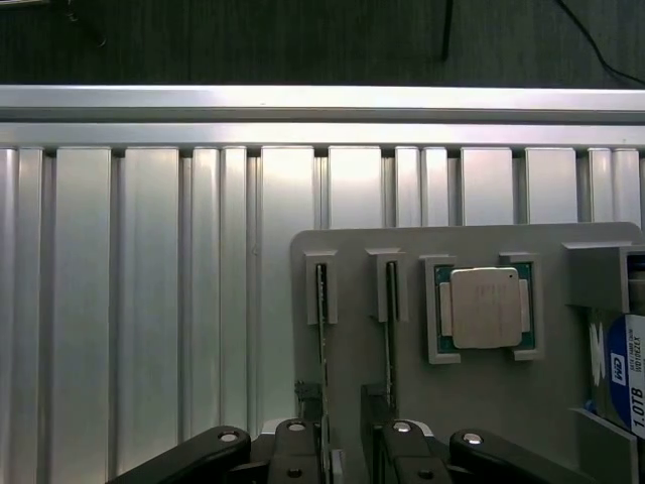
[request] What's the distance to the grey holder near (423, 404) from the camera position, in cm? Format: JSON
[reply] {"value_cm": 22.2}
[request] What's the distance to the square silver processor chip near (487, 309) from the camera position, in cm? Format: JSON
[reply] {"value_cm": 21.3}
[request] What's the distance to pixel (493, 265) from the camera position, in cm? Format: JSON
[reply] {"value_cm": 22.7}
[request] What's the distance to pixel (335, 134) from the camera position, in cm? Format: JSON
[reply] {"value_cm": 23.6}
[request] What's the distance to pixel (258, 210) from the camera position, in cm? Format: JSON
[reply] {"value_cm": 23.4}
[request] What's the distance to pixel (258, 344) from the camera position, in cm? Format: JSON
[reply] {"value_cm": 22.9}
